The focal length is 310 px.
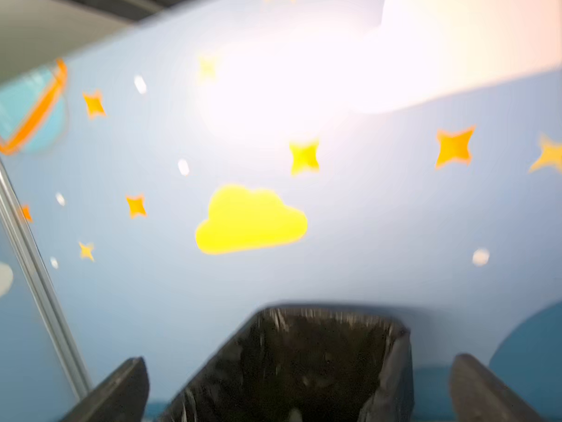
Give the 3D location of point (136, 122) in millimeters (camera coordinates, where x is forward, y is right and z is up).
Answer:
(641, -296, 172)

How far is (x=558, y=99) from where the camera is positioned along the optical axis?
0.43 meters

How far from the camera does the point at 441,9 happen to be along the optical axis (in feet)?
1.44

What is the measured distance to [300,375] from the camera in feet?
2.02

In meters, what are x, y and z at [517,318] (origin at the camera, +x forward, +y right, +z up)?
(0.547, 0.421, -0.178)

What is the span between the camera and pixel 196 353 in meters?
0.80

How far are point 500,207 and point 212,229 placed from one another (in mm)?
537

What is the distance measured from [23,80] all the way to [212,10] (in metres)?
0.47

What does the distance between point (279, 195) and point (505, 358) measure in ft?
1.67

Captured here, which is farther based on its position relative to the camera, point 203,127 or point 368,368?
point 203,127

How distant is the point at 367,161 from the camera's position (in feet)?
1.76

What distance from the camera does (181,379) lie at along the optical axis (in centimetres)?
84.1

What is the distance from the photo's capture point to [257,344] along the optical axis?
0.60m

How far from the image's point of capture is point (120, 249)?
75.5 cm

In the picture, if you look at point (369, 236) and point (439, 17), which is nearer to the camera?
point (439, 17)

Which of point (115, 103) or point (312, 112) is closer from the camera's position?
point (312, 112)

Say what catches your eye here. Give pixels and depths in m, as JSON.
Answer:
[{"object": "bin", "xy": [278, 371], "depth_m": 0.623}]

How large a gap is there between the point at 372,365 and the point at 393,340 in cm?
7.9
